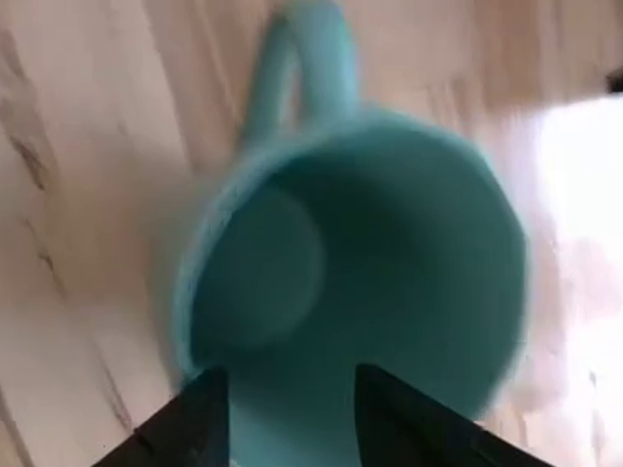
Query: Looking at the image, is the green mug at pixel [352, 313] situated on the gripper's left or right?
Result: right
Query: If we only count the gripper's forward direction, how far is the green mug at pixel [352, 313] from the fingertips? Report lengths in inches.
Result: 3.1 in
